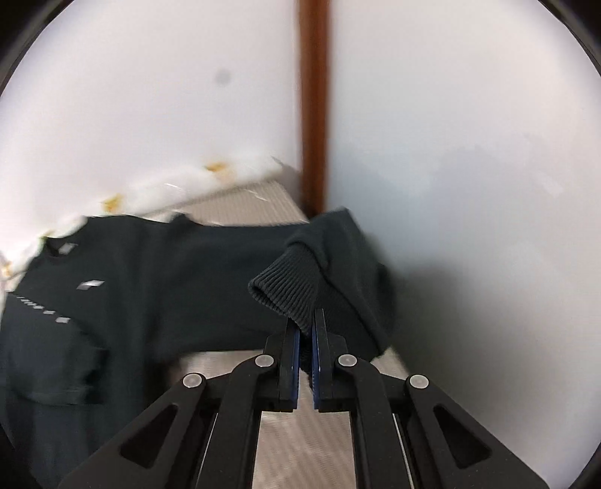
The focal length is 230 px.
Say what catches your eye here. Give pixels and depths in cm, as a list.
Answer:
- smooth matt white wall (451,113): 19.5 cm

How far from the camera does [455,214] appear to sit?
0.243 meters

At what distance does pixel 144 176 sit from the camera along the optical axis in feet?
1.230

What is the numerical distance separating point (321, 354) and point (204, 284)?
0.699ft

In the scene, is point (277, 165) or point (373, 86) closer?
point (373, 86)

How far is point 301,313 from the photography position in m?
0.112

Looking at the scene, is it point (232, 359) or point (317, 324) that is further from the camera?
point (232, 359)

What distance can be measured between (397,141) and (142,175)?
1.549 feet

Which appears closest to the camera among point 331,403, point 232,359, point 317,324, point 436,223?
point 331,403

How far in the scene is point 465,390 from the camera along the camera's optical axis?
0.254 m

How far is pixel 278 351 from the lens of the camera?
0.287ft

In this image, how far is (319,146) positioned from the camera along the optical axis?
1.478 feet

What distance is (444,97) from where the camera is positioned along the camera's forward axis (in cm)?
19.2

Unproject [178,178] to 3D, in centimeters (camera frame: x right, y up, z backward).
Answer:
(-24.9, 15.3, -40.0)

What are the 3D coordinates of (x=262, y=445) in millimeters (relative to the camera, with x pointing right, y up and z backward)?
(-35, -163, -148)

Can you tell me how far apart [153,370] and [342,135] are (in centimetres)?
47.5

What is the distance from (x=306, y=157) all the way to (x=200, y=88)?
0.270 m

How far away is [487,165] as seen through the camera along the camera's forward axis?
0.588ft
